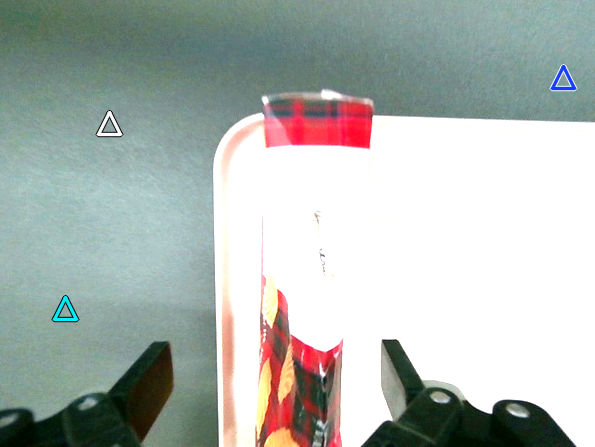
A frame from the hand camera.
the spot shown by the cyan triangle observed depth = 0.235 m.
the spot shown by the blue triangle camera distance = 0.239 m.
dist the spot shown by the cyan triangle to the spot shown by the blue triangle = 0.363 m.
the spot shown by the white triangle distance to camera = 0.224 m.
